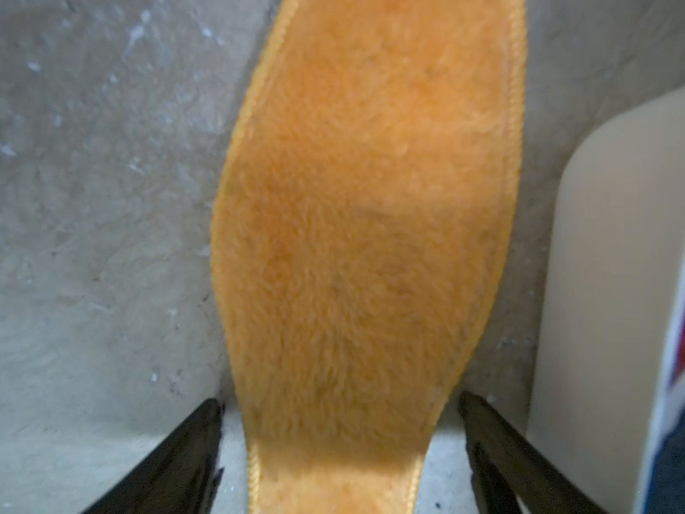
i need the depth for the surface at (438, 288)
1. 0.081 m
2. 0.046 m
1. 0.081 m
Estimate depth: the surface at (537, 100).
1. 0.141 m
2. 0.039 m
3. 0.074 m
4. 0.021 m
3. 0.074 m
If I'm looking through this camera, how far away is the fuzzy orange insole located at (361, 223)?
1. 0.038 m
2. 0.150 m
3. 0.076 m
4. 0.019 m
3. 0.076 m
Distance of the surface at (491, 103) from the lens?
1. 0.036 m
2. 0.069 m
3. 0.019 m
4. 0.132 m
2. 0.069 m
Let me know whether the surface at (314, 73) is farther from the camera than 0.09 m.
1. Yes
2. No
2. No
